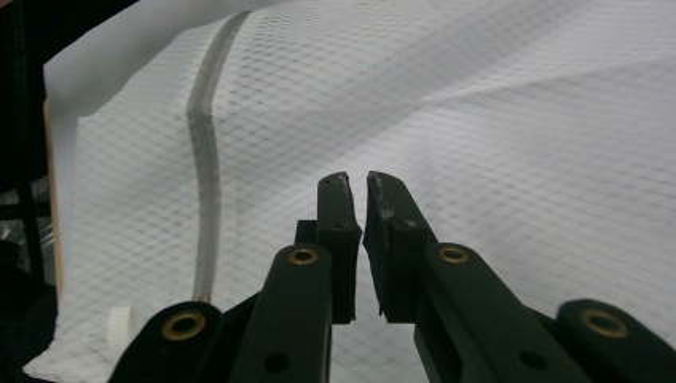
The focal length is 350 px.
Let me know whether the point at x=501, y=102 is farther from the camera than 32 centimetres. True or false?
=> False.
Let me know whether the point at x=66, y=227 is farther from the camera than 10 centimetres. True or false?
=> True.
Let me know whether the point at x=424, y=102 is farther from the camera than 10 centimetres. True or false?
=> True.
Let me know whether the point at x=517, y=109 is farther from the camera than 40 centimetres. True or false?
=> False.
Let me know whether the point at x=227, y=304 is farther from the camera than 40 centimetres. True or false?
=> False.
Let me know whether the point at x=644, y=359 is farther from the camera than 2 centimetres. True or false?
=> True.
